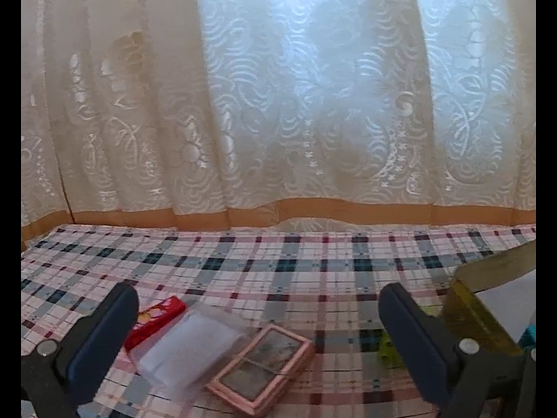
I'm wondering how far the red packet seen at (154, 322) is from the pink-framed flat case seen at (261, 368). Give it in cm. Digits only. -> 8.9
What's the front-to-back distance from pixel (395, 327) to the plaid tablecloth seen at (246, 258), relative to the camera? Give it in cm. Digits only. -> 24.5
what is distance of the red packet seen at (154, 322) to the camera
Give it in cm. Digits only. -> 19.3
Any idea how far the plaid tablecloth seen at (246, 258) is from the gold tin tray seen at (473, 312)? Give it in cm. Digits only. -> 24.8
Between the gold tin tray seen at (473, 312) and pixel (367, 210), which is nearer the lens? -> gold tin tray seen at (473, 312)
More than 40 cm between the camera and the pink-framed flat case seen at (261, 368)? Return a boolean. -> False
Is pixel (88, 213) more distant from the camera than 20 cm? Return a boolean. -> True
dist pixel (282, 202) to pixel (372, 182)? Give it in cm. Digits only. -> 12.4
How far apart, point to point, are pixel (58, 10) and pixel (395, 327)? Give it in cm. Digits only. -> 55.2
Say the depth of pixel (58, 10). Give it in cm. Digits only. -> 27.2
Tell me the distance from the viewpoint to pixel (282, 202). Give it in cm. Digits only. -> 39.5
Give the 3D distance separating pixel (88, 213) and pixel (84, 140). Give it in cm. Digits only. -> 13.5
